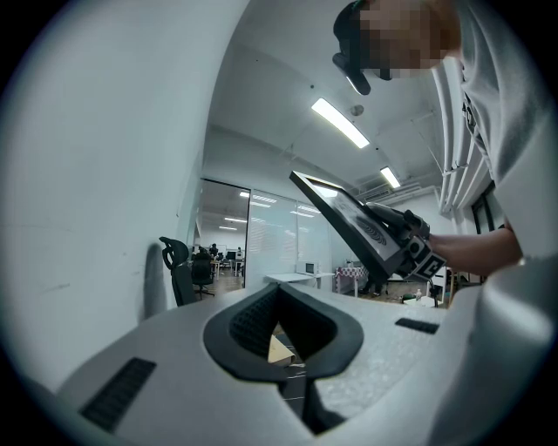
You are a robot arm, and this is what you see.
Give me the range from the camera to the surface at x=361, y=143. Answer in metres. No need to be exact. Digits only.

1.8

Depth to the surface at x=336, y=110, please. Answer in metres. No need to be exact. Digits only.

1.3

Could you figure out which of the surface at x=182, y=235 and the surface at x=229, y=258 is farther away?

surface at x=229, y=258

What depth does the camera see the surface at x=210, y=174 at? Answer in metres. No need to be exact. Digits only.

2.0

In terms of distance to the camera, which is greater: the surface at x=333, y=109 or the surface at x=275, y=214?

surface at x=275, y=214

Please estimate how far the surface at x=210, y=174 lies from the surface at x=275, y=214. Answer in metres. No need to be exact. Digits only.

1.4

